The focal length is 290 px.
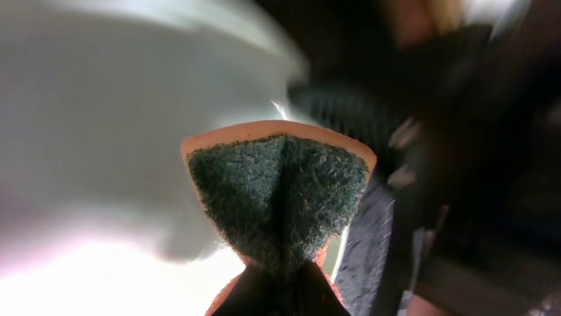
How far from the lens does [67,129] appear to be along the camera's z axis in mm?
95

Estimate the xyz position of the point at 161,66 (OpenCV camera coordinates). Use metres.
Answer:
(-0.046, -0.035, 0.107)

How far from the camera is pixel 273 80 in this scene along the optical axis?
0.439 ft

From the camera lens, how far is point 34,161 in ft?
0.298

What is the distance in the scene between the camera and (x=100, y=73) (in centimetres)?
9.7

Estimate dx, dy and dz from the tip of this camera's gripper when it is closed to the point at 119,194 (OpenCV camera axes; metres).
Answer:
(-0.060, -0.020, 0.011)

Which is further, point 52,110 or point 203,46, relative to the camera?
point 203,46

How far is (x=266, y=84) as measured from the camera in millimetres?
132

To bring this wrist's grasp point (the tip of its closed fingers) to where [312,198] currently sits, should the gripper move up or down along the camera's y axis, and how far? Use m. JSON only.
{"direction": "up", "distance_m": 0.023}

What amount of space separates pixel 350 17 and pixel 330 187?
0.369ft

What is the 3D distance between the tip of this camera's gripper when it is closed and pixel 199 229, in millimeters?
47

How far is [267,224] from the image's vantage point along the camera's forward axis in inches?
3.08

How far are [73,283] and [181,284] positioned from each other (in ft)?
0.131

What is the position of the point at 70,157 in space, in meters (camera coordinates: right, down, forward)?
(-0.072, 0.000, 0.096)

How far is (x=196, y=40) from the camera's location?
112mm

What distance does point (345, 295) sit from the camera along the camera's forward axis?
181 millimetres

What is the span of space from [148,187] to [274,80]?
7.2 cm

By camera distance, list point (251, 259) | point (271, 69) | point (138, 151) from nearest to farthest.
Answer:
point (251, 259) < point (138, 151) < point (271, 69)

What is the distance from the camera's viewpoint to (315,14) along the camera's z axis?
0.140 m

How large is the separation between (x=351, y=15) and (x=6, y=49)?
0.474ft

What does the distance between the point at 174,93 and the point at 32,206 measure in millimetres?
60

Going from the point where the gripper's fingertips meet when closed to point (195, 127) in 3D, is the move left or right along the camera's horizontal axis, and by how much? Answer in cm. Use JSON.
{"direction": "left", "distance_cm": 3.5}

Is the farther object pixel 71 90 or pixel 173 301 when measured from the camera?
pixel 173 301

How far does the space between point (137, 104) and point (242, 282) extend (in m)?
0.075

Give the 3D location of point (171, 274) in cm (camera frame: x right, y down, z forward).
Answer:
(-4.8, 5.0, 12.1)

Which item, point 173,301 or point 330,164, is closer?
point 330,164

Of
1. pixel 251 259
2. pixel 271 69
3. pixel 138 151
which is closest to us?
pixel 251 259
